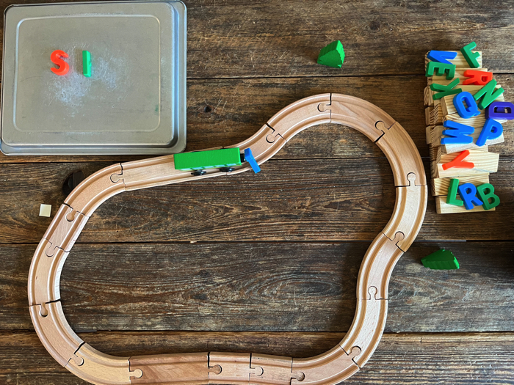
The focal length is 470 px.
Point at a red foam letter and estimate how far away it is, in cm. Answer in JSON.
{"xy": [459, 162], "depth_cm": 57.7}
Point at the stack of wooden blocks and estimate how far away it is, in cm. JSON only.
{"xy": [461, 128], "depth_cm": 57.0}
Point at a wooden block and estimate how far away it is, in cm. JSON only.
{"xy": [473, 157], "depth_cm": 58.2}
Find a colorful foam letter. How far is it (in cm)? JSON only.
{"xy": [457, 133], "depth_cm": 57.1}
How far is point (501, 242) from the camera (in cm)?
61.0
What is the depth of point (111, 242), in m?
0.622
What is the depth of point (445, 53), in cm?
60.2
